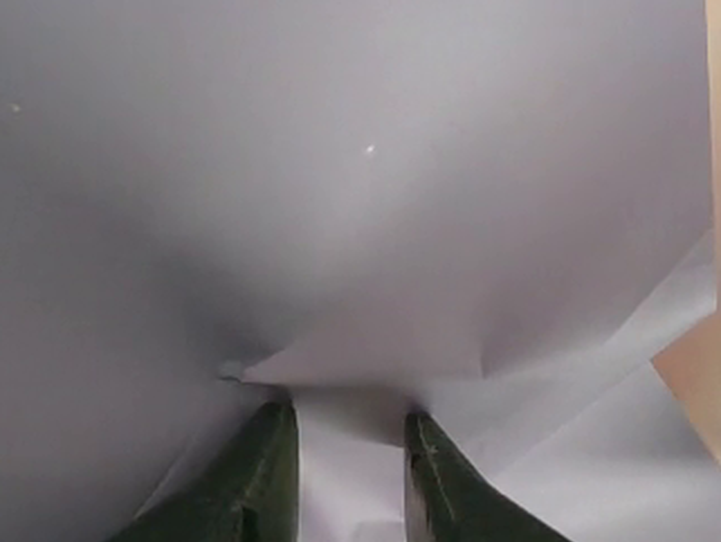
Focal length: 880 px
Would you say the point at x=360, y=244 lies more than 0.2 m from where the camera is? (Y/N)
N

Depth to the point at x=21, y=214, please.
The z-distance from the camera to the point at x=21, y=214 is 0.11 m.

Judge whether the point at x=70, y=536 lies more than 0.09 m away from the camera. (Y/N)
Y

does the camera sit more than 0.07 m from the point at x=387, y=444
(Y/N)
Y

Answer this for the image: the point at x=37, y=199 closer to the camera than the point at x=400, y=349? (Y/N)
Y

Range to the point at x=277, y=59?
The camera's distance to the point at x=277, y=59 comes out to 0.13 m.

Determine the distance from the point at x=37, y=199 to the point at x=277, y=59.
Taking depth into account, the point at x=37, y=199 and the point at x=277, y=59 are 0.04 m apart.

